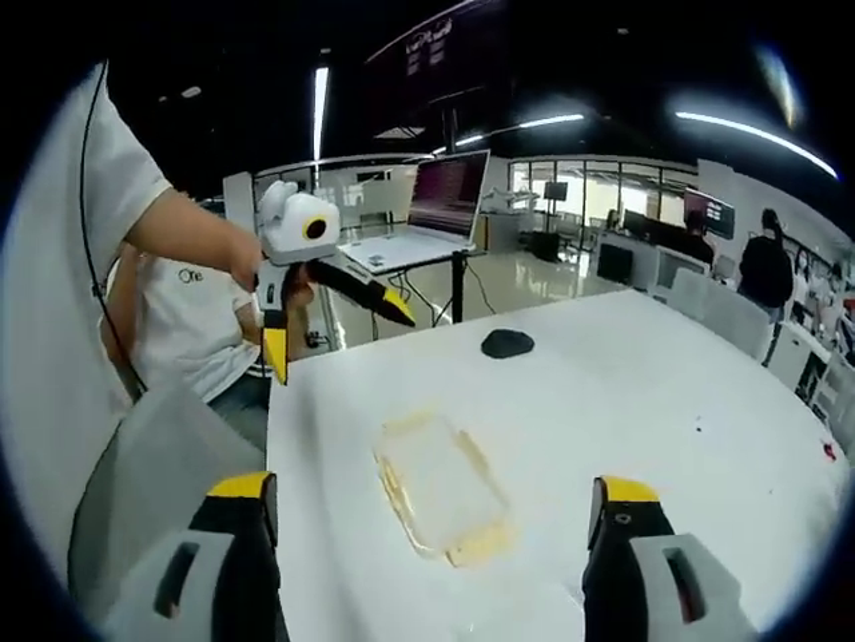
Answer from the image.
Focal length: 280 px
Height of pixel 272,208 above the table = 280 millimeters.
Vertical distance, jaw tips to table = 163 millimeters.
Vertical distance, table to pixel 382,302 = 159 millimeters.
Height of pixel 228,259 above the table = 231 millimeters.
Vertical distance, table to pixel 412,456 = 0 millimeters.
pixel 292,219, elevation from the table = 266 millimeters.
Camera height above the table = 275 millimeters.
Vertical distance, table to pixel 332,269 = 200 millimeters.
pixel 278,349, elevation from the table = 166 millimeters.
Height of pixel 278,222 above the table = 264 millimeters.
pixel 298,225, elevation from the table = 258 millimeters.
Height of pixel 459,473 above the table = 0 millimeters.
